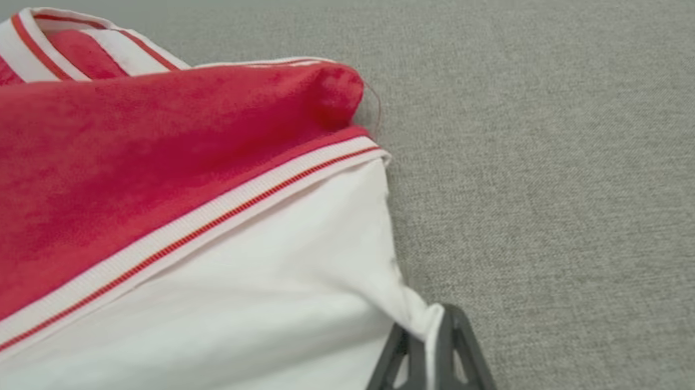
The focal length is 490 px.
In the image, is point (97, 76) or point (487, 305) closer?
point (487, 305)

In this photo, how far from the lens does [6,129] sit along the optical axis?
149 millimetres

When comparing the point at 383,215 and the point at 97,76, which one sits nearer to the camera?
the point at 383,215

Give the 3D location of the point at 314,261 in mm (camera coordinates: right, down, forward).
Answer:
(-8, 18, 131)

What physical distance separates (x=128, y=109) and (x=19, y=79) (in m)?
0.073

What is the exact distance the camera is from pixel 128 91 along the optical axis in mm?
156

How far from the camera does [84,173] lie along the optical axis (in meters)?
0.152

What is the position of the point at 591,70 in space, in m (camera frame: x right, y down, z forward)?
(0.105, -0.054, 0.204)

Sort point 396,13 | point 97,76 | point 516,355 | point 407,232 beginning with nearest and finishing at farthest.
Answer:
point 516,355
point 407,232
point 97,76
point 396,13

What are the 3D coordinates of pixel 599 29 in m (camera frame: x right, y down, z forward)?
(0.123, -0.082, 0.233)

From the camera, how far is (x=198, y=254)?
0.144m

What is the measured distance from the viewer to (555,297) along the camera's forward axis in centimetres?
12.6

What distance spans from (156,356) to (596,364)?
10.4 centimetres

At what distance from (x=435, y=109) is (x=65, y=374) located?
148 millimetres

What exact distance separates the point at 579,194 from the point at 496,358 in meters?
0.066

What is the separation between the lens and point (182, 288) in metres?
0.133

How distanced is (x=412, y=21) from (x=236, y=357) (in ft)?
0.699

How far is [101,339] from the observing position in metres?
0.121

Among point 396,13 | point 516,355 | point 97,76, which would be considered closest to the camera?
point 516,355

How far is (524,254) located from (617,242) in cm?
2.8

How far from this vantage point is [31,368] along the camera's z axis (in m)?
0.118

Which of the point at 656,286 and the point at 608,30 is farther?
the point at 608,30

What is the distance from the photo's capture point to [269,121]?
0.165 meters
